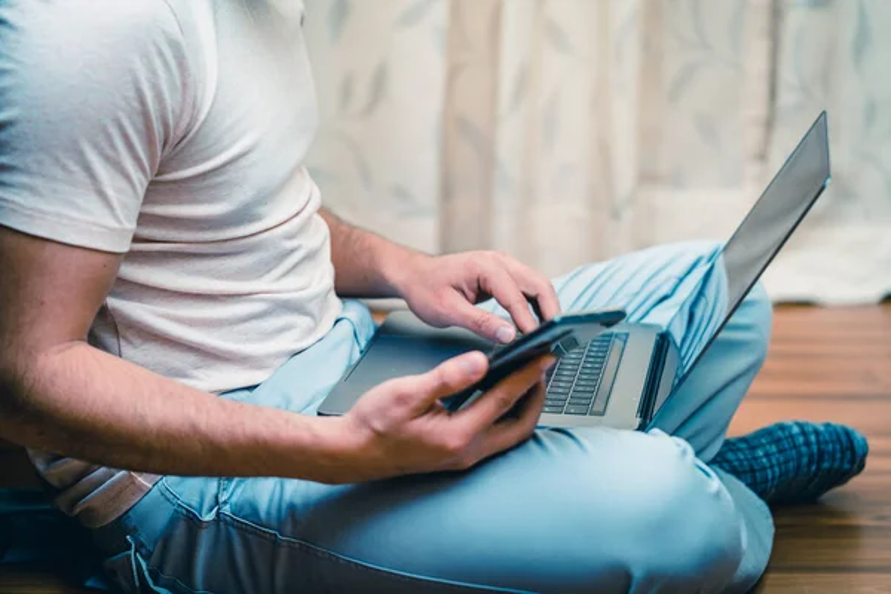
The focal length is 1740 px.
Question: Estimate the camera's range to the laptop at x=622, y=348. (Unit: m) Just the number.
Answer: 1.508

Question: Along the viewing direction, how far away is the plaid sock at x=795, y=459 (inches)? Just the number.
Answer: 63.1

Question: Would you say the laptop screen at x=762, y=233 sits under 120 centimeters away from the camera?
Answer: No.

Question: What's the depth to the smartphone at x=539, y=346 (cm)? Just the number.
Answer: 119.4

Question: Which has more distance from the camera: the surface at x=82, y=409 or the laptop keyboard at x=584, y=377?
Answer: laptop keyboard at x=584, y=377

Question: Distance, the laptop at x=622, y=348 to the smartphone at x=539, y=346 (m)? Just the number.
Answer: 0.326

